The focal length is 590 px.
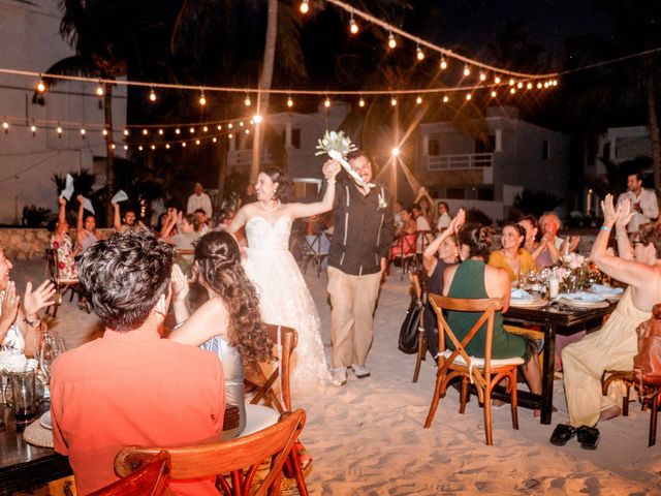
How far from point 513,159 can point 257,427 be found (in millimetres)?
28359

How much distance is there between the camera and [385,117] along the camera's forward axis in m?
21.1

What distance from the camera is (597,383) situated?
4184 mm

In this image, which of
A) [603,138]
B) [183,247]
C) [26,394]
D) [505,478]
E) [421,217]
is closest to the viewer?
[26,394]

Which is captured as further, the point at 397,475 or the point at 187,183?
the point at 187,183

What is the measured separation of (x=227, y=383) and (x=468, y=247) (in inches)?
96.6

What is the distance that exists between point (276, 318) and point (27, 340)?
2149 mm

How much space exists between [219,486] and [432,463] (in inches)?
65.4

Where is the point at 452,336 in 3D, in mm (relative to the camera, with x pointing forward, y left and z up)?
(4133, -853, -615)

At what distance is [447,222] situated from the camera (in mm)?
13375

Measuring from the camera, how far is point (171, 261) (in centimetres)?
197

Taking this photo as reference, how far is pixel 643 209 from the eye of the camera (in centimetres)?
943

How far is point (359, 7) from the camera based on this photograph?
13.7 meters

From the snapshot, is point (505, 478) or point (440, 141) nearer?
point (505, 478)

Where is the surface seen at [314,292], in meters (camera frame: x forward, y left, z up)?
(10.42, 0.28, -0.79)

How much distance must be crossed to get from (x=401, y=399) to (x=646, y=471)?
6.21 ft

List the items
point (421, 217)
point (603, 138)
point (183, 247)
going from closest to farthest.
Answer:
point (183, 247) → point (421, 217) → point (603, 138)

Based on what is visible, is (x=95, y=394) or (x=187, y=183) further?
(x=187, y=183)

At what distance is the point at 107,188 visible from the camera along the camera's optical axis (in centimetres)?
1833

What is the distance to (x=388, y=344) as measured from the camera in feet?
22.4

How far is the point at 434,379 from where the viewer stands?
5531 mm

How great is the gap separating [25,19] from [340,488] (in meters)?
21.3

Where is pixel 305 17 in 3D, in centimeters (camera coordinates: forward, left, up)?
(1572, 67, 612)
